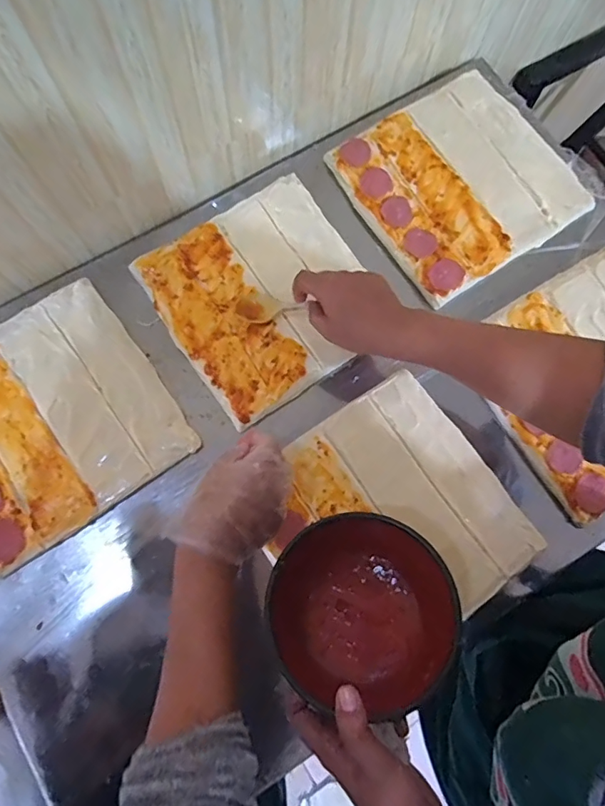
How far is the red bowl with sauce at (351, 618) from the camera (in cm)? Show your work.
Edge pixels: (370, 513), (371, 723)
True size ≈ 17.2 cm
Size in the image = √((371 − 370)² + (723 − 513)²) = 210 px
Focal length ≈ 480 px
Distance from the camera = focal length × true size ÷ size in the image = 480 × 17.2 ÷ 210 = 39.3 cm
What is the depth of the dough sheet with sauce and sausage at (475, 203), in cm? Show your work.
Edge pixels: (374, 235), (535, 130)
True size ≈ 24.8 cm
Size in the image = √((535 − 374)² + (235 − 130)²) = 192 px
Distance from the camera = focal length × true size ÷ size in the image = 480 × 24.8 ÷ 192 = 62.0 cm
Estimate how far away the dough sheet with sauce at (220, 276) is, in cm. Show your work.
Edge pixels: (214, 217), (318, 381)
True size ≈ 23.5 cm
Size in the image = √((318 − 214)² + (381 − 217)²) = 194 px
Distance from the camera = focal length × true size ÷ size in the image = 480 × 23.5 ÷ 194 = 58.1 cm
